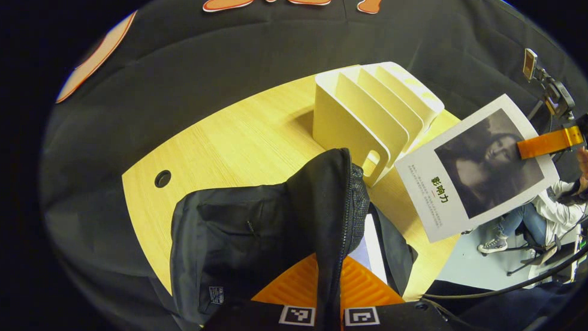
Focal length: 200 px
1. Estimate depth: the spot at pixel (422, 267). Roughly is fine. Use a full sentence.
Along the camera's viewing axis, the spot at pixel (422, 267) is 29 cm out.
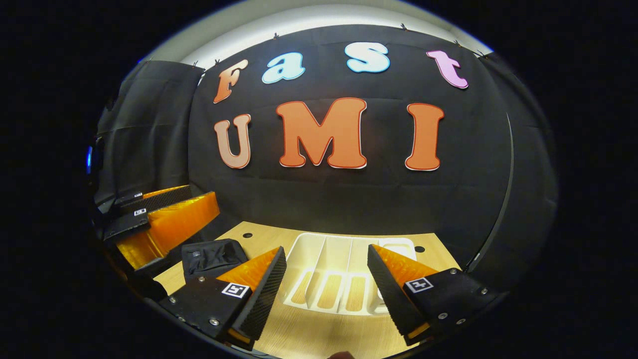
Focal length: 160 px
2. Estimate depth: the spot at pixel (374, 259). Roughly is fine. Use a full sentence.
Along the camera's viewing axis, the spot at pixel (374, 259) is 12 cm out.
